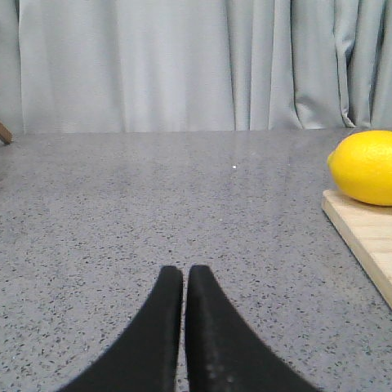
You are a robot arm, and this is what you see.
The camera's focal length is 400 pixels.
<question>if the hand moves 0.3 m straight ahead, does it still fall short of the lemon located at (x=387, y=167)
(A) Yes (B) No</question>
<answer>B</answer>
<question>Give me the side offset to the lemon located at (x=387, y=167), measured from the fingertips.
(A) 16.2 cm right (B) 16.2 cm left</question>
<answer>A</answer>
